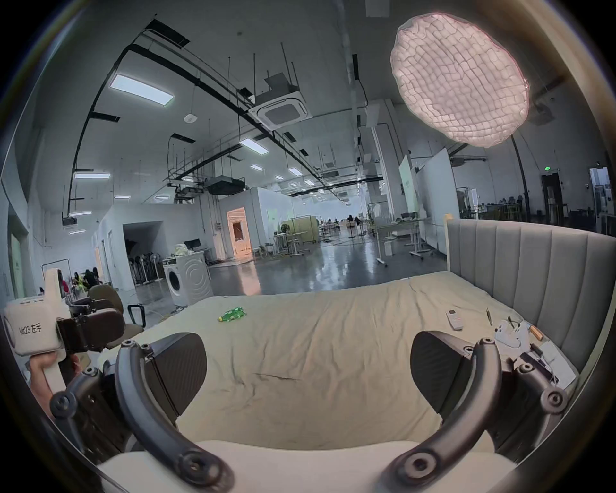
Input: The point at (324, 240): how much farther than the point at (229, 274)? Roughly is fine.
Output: Something like 236 cm.
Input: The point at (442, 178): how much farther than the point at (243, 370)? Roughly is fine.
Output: Something like 181 cm.
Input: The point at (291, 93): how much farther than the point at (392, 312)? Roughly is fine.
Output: Something like 168 cm.
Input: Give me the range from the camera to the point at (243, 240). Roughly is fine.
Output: 790 cm, roughly.
